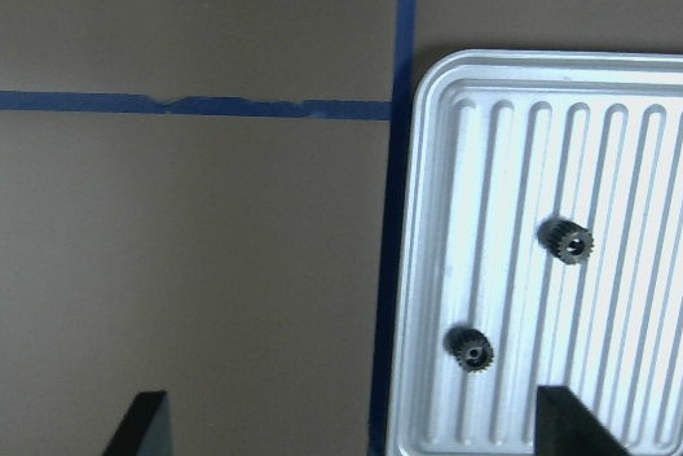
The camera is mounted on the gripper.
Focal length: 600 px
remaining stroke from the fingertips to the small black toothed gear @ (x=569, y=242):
17.3cm
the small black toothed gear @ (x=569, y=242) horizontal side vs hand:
right
